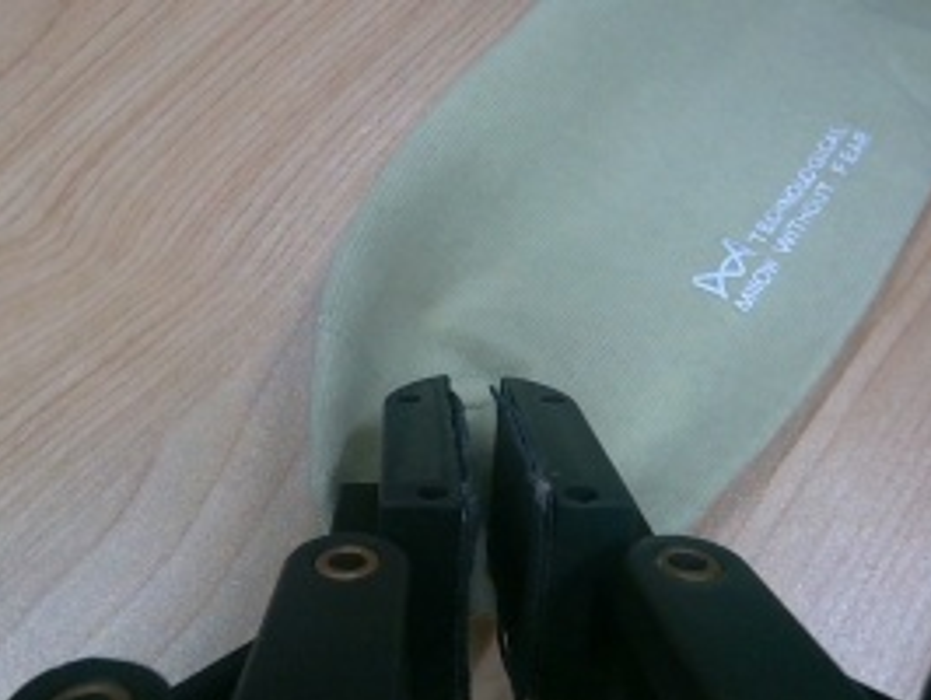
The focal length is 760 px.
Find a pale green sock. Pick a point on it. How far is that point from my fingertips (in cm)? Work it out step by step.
Where the fingertips would meet: pixel (471, 464), depth ≈ 11.2 cm
Pale green sock: pixel (631, 229), depth ≈ 11.6 cm
Forward = object depth - fingertip depth = 11.6 - 11.2 = 0.4 cm
Right of the fingertips ≈ 2.5 cm
Down from the fingertips ≈ -3.6 cm
Total distance = √(forward² + right² + down²) = √(0.4² + 2.5² + (-3.6)²) = 4.4 cm
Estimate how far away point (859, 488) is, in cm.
11.2
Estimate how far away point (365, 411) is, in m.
0.10
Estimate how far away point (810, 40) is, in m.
0.13
